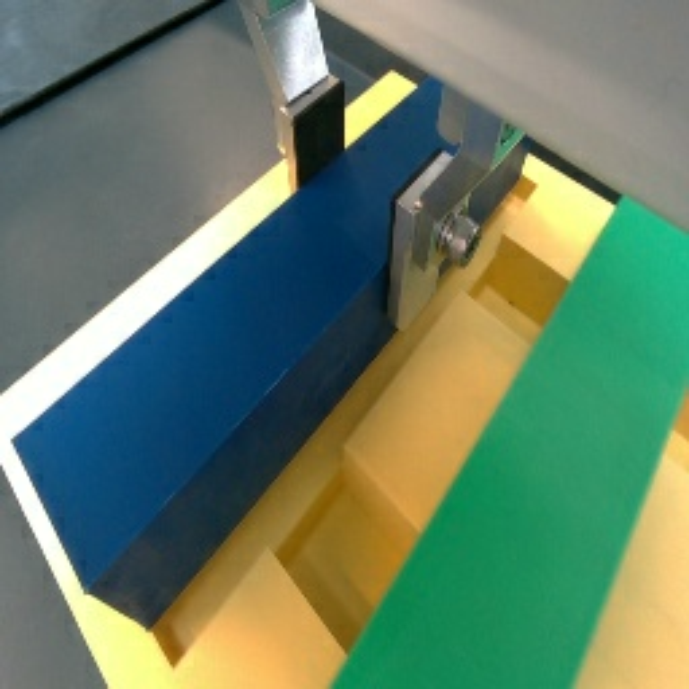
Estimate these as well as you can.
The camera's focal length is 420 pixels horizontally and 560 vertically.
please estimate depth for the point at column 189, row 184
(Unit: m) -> 0.278 m.
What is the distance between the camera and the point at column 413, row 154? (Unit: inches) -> 6.4 in.
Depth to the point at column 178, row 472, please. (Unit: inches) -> 4.1 in.
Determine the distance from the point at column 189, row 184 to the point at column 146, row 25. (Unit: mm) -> 163 mm.
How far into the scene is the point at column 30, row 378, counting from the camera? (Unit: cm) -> 14.9 cm.
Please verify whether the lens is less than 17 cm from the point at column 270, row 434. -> Yes.
